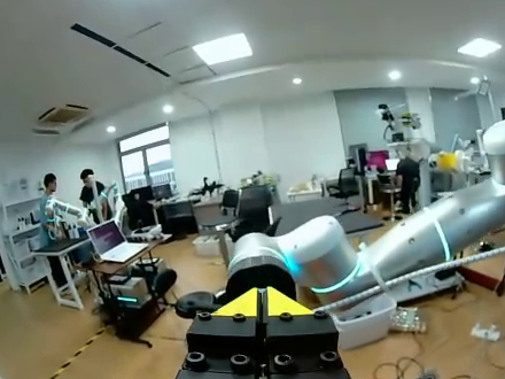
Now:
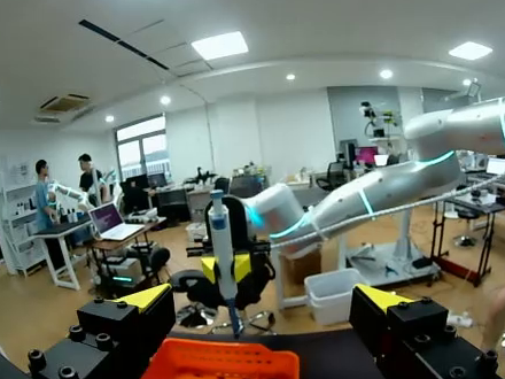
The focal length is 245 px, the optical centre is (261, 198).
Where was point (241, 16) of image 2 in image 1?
[244, 18]
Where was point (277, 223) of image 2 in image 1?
[325, 273]
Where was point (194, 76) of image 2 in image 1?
[197, 82]
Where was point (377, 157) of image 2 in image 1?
[388, 162]
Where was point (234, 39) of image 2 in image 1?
[237, 42]
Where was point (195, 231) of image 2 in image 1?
[203, 245]
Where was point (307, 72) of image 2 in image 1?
[313, 76]
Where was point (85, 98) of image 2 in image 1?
[84, 108]
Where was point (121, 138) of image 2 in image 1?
[124, 149]
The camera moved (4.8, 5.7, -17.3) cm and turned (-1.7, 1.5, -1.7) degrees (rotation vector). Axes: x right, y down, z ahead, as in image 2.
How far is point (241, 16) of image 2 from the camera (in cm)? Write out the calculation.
Match in image 1: (244, 18)
Lens distortion: too large to triangulate
Estimated depth ≈ 195.4 cm
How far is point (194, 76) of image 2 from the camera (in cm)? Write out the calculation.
Match in image 1: (197, 82)
Lens distortion: too large to triangulate
Estimated depth ≈ 332.5 cm
